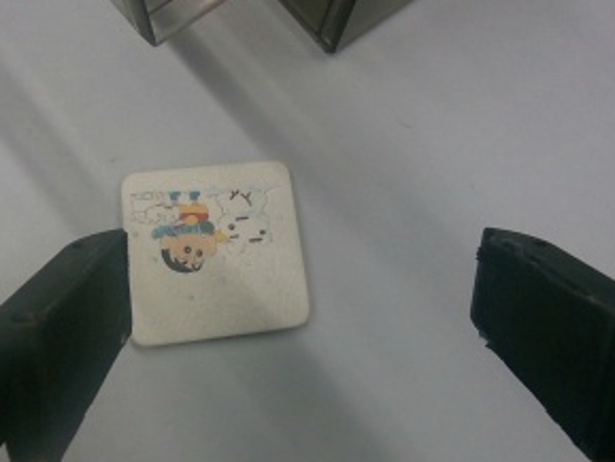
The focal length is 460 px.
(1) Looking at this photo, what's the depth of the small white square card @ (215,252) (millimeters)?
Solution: 155mm.
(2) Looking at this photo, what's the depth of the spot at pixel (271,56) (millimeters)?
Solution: 177mm.
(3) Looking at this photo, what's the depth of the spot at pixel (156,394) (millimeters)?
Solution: 142mm.
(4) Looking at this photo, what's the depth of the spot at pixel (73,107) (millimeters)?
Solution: 157mm.
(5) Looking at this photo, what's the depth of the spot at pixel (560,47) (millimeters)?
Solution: 204mm.
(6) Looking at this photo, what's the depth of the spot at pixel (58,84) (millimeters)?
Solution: 158mm.
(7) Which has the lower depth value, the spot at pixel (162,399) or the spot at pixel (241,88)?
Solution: The spot at pixel (162,399).
